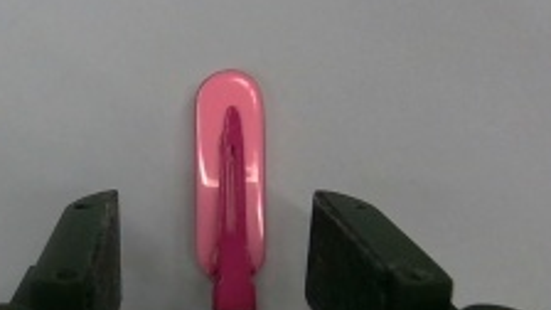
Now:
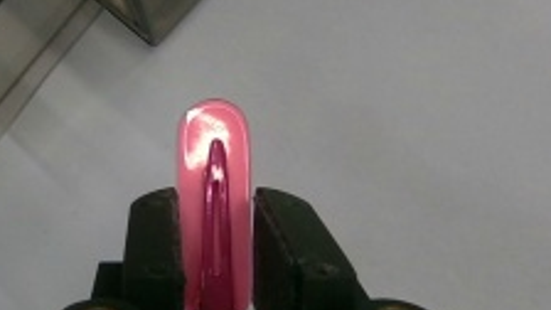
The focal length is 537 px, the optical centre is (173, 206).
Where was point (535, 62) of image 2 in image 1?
[73, 118]
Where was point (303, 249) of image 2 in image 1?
on the gripper
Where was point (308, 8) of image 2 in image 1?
out of view
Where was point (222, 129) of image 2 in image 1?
moved
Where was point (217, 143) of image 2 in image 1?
moved
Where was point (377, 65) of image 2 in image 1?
out of view
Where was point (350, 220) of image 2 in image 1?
out of view
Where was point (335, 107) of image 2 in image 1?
out of view
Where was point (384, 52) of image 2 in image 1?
out of view
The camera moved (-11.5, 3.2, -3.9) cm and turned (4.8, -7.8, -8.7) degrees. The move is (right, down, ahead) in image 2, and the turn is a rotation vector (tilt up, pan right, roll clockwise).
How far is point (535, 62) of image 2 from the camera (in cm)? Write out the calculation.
In image 1: (73, 118)
Lens distortion: small
Corrected for the turn = (73, 118) rotated by (-4.8, 7.8, 8.7) degrees = (158, 156)
Shift in x = 158 - 535 = -377 px
Pixels from centre = 158 - 173 = -15 px
Depth = (focal length × move right - pixels from centre × move ahead) / shift = (537 × (-11.5) - (-15) × (-3.9)) / (-377) = (-6175.5 - 58.5) / (-377) = -6234 / (-377) = 16.5 cm
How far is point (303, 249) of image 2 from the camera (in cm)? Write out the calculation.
In image 1: it moves with the camera, so can't triangulate
Depth ≈ 8.1 cm
